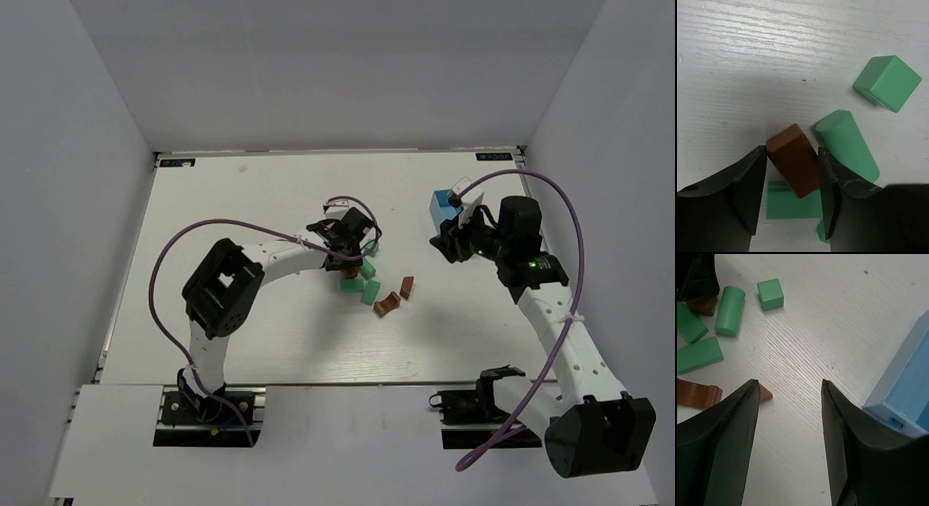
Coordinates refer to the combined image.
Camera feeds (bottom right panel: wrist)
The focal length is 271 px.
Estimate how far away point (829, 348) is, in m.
0.374
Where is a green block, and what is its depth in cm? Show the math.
Position in the image: (696, 355)
Edges: (692, 344), (700, 367)
Apparent size = sqrt((700 - 692)^2 + (367 - 344)^2) = 24 px
Real size: about 3.2 cm
Depth = focal length * real size / apparent size = 271 * 3.2 / 24 = 36.1 cm
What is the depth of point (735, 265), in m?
0.393
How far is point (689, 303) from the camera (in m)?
0.343
